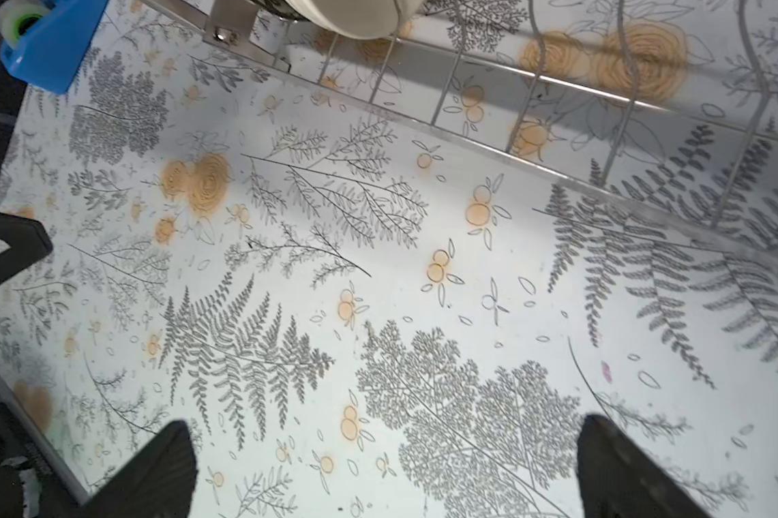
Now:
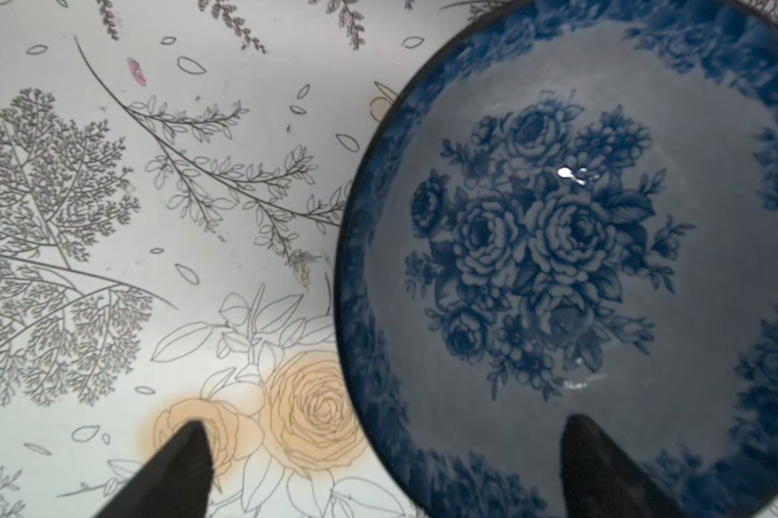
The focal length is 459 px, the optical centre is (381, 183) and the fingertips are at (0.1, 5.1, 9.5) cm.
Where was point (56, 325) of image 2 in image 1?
out of view
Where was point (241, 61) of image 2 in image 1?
[691, 388]
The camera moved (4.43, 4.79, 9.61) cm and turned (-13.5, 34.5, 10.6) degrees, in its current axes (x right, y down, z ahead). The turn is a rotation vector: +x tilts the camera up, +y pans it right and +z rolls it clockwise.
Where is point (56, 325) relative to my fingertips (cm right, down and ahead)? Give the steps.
Same point in image 1: out of view, so can't triangulate
Estimated depth ≈ 13.9 cm
Right of the camera ≈ -9.9 cm
Down from the camera ≈ 4.0 cm
From the fingertips = (right, down, depth) − fingertips = (-9.9, 4.0, 13.9) − (0.1, 5.1, 9.5) = (-10.0, -1.1, 4.4) cm
If I closed now, would that point be between the fingertips? no
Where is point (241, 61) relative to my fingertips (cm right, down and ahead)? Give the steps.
Same point in image 1: (691, 388)
Lens distortion: small, but non-square pixels can throw off triangulation
Estimated depth ≈ 13.8 cm
Right of the camera ≈ -4.2 cm
Down from the camera ≈ -3.5 cm
From the fingertips = (right, down, depth) − fingertips = (-4.2, -3.5, 13.8) − (0.1, 5.1, 9.5) = (-4.3, -8.6, 4.3) cm
If I closed now, would that point be between the fingertips? no
